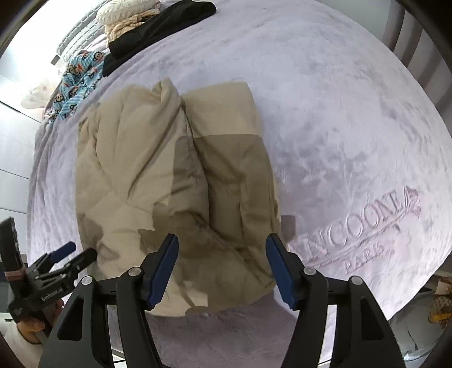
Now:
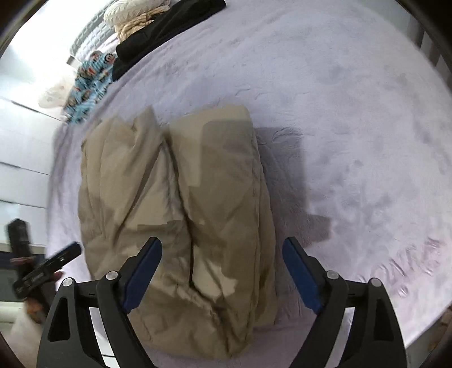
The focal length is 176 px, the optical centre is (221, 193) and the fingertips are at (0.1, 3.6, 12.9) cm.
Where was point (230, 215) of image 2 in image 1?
[246, 152]
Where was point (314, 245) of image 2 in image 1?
[309, 189]
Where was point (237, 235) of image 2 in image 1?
[253, 168]
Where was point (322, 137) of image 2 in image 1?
[305, 111]
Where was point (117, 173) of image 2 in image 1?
[140, 124]
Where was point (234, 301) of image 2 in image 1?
[255, 234]
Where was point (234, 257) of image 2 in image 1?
[252, 188]
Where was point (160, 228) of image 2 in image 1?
[181, 172]
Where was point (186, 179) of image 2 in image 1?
[202, 133]
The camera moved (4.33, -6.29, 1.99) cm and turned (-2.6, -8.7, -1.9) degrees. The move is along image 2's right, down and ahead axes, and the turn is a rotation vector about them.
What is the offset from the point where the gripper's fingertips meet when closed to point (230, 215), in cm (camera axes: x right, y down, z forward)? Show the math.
Match in image 1: (246, 152)
Lens distortion: small
Corrected for the turn = (246, 152) rotated by (2.6, 8.7, 1.9) degrees = (276, 143)
Shift in y = 143 − 215 = -72 px
Pixels from centre = 143 − 193 = -50 px
Depth = (focal length × move down − pixels from centre × move ahead) ÷ shift = (176 × (-6.29) − (-50) × 1.99) ÷ (-72) = (-1107.04 − (-99.5)) ÷ (-72) = -1007.54 ÷ (-72) = 14.0 cm
Right of the camera = (x − centre x) × depth ÷ focal length = (230 − 221) × 14.0 ÷ 176 = 0.7 cm
Down from the camera = (y − centre y) × depth ÷ focal length = (215 − 193) × 14.0 ÷ 176 = 1.8 cm
From the fingertips = (right, down, depth) − fingertips = (0.7, 1.8, 14.0) − (0.1, 3.6, 12.9) = (0.6, -1.8, 1.1) cm
Between the fingers? no
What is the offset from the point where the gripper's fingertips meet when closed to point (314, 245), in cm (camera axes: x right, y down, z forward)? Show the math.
Match in image 1: (309, 189)
Lens distortion: too large to triangulate
Depth ≈ 16.4 cm
Right of the camera ≈ 10.1 cm
Down from the camera ≈ 5.6 cm
From the fingertips = (right, down, depth) − fingertips = (10.1, 5.6, 16.4) − (0.1, 3.6, 12.9) = (10.0, 2.0, 3.5) cm
Between the fingers? no
